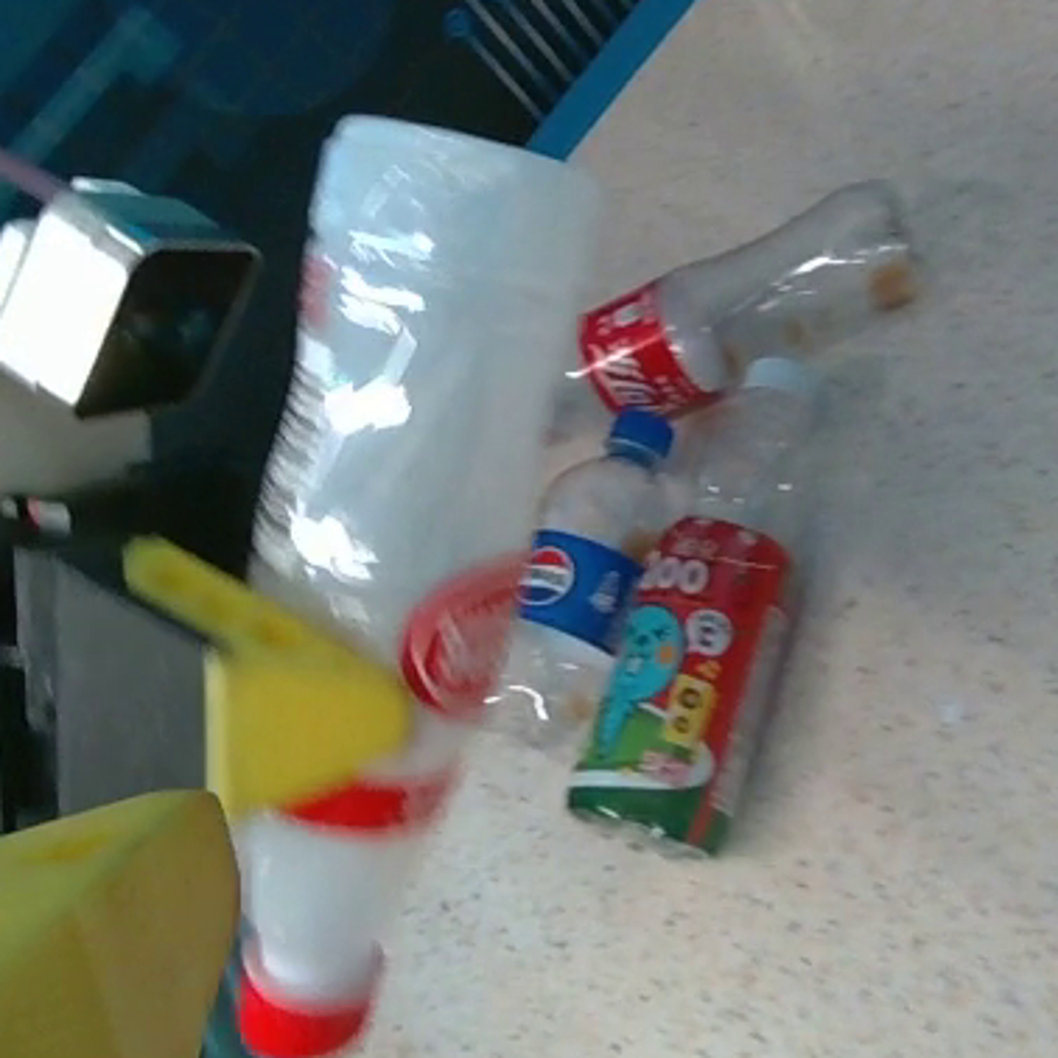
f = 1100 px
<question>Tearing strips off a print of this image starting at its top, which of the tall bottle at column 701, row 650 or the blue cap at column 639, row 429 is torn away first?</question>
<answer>the blue cap</answer>
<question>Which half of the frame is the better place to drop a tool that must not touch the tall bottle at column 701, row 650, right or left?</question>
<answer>left</answer>
